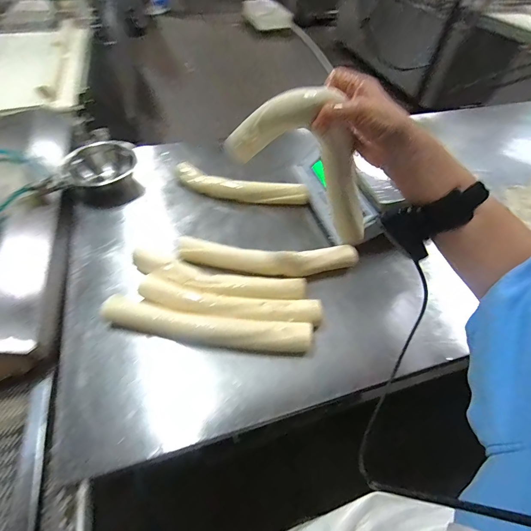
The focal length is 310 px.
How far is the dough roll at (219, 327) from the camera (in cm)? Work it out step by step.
Edges: (100, 312), (312, 342)
Real span ≈ 36.0 cm
Span in the image = √((312 - 100)² + (342 - 312)²) = 214 px
Depth = focal length · real span / span in the image = 310 · 36.0 / 214 = 52.1 cm
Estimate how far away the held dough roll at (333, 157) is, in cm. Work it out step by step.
Edges: (230, 134), (364, 238)
Real span ≈ 22.8 cm
Span in the image = √((364 - 230)² + (238 - 134)²) = 170 px
Depth = focal length · real span / span in the image = 310 · 22.8 / 170 = 41.6 cm
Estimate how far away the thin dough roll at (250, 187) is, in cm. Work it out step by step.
Edges: (175, 176), (308, 200)
Real span ≈ 32.1 cm
Span in the image = √((308 - 175)² + (200 - 176)²) = 135 px
Depth = focal length · real span / span in the image = 310 · 32.1 / 135 = 73.7 cm
